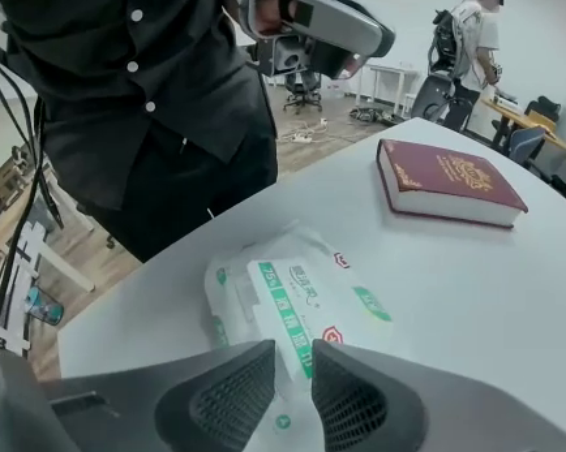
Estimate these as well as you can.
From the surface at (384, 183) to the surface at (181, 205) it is 33.1cm.
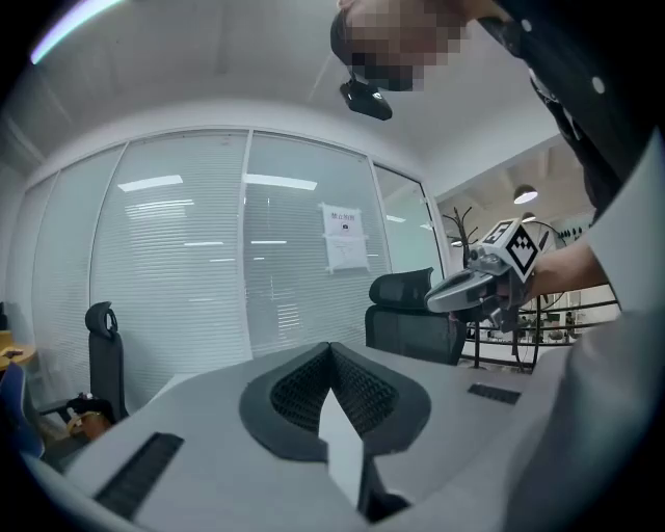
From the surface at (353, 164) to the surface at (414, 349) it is 141.9cm.
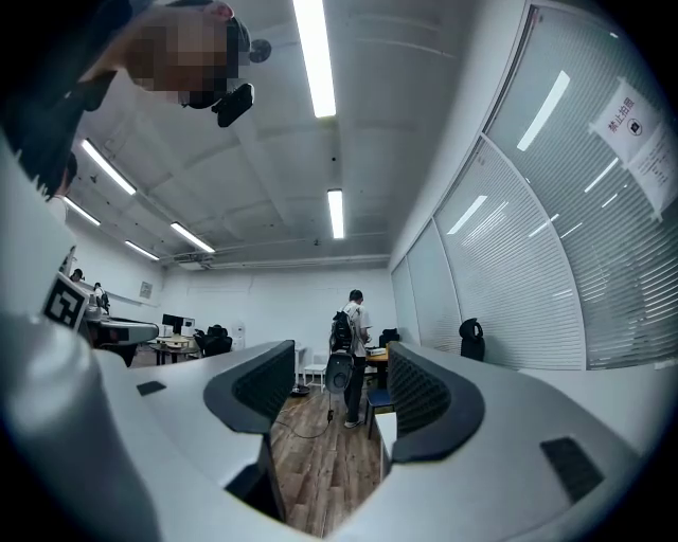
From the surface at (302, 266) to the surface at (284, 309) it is 114.6cm.
